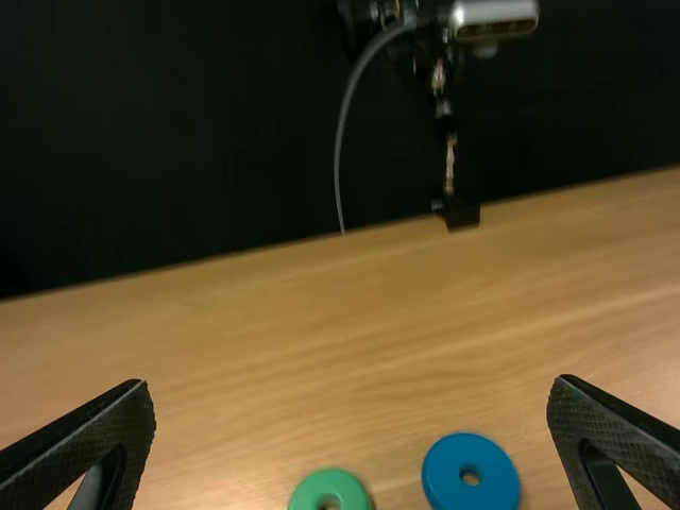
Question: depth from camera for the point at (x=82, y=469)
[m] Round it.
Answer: It's roughly 0.06 metres from the lens.

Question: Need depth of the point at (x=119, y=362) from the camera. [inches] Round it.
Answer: Estimated at 17 inches.

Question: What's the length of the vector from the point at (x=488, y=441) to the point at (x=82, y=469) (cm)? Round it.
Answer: Somewhere around 31 centimetres.

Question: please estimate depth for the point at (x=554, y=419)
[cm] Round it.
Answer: I'd estimate 8 centimetres.

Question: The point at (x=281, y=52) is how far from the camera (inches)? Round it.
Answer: Depth: 21 inches.

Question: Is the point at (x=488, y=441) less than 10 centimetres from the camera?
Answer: no

